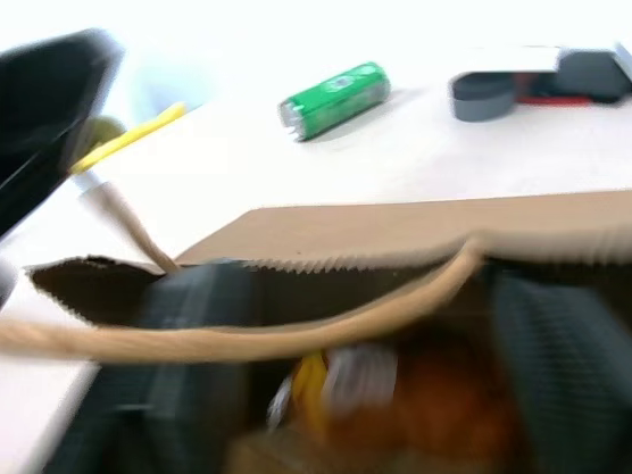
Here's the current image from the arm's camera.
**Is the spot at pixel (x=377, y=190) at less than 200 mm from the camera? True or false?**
False

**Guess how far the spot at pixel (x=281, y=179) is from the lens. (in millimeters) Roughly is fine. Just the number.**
473

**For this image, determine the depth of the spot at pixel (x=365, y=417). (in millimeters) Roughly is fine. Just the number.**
155

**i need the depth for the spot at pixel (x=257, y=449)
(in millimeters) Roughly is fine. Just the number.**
190

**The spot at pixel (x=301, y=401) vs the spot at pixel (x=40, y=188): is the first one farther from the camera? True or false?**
True

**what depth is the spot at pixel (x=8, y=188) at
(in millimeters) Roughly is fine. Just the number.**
88

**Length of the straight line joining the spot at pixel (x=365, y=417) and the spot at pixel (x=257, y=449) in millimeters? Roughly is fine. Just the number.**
61

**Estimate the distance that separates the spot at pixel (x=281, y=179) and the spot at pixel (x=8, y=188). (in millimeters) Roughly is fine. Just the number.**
389

